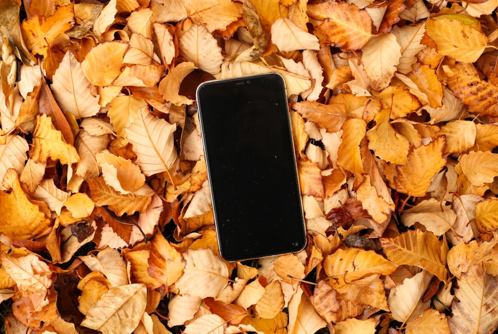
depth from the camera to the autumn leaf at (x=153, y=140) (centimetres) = 53
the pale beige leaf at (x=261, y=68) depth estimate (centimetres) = 54
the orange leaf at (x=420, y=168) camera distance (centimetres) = 53
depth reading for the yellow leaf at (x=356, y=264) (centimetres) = 53
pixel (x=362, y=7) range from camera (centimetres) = 53
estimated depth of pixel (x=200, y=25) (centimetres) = 53
